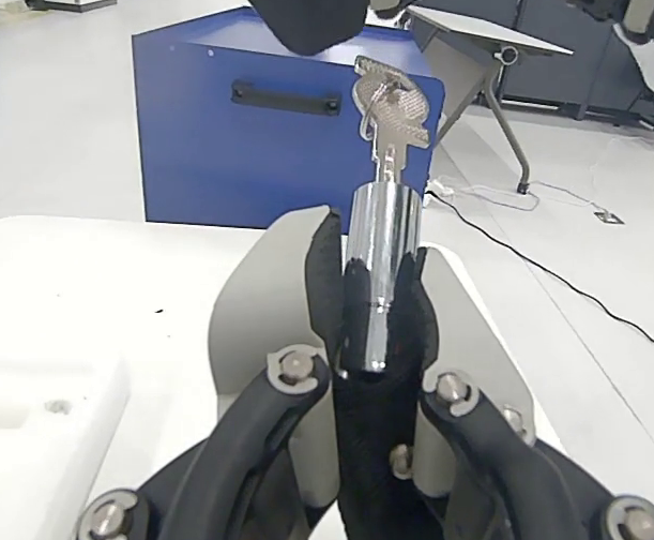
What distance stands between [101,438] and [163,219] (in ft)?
1.502

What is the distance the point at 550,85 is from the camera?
4200 mm

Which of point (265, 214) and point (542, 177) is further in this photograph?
point (542, 177)

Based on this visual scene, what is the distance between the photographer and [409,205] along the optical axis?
12.9 centimetres

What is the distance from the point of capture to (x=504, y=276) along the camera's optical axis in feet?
6.170

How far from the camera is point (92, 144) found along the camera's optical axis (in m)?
2.506

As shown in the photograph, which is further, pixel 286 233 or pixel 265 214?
pixel 265 214

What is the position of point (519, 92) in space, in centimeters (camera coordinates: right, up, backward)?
(166.1, 153.4, -424.5)

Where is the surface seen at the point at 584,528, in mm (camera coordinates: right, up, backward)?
(38, -38, -72)

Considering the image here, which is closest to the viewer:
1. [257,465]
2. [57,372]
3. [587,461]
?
[257,465]

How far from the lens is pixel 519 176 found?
2.835 m

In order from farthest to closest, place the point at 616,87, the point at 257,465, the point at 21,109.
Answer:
the point at 616,87, the point at 21,109, the point at 257,465

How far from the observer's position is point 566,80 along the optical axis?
13.706 ft

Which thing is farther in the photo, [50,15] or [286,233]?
[50,15]

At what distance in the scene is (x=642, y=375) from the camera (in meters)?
1.452

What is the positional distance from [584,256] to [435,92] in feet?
5.705

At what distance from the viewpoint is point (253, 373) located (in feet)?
0.330

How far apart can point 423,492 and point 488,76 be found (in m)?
2.566

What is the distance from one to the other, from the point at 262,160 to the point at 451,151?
260.5 centimetres

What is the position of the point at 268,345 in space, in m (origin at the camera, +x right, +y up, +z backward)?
(-0.011, -0.015, -0.101)

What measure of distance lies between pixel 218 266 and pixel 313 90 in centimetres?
25.5

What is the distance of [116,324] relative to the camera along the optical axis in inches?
19.83

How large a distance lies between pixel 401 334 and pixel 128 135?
283.8 centimetres
